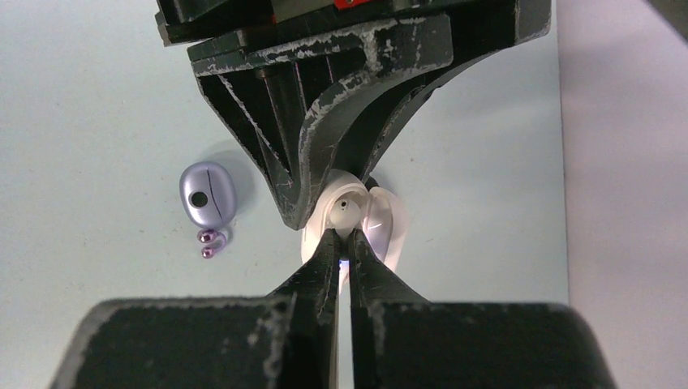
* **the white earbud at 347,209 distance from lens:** 143 mm
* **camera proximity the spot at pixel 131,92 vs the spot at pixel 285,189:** The spot at pixel 285,189
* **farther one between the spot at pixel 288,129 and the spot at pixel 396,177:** The spot at pixel 396,177
